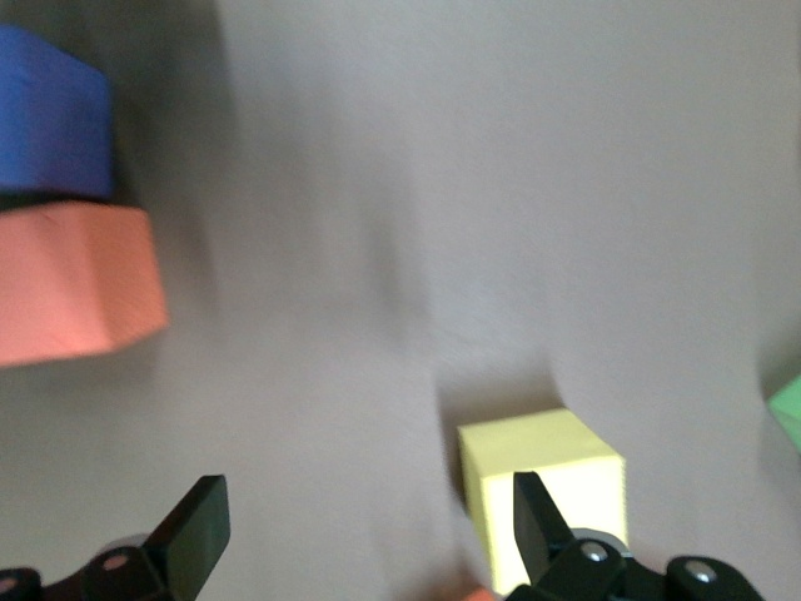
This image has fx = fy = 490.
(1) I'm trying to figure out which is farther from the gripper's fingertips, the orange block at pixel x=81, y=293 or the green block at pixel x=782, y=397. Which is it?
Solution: green block
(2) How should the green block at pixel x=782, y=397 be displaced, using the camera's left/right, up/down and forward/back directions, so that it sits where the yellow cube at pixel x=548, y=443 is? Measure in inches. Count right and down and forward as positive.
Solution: -5.9, +0.6, -1.5
